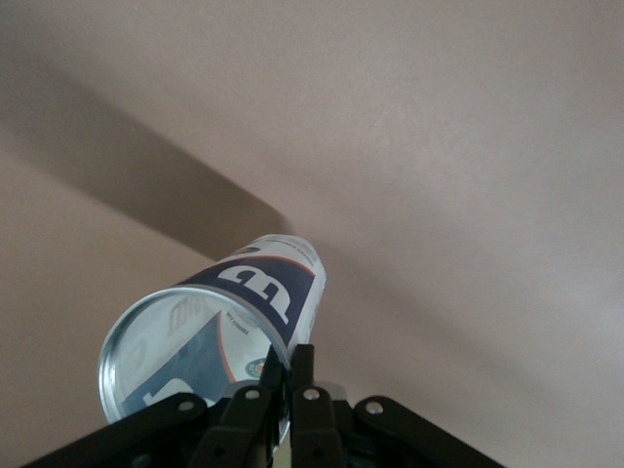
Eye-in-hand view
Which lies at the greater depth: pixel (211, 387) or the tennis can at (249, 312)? Pixel (211, 387).
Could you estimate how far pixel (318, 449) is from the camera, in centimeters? 8.8 cm.
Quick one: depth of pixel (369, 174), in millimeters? 355 mm.
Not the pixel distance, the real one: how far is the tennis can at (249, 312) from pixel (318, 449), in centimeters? 6.5 cm.
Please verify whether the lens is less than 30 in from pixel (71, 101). Yes.
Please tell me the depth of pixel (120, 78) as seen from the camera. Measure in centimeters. 27.9 cm.
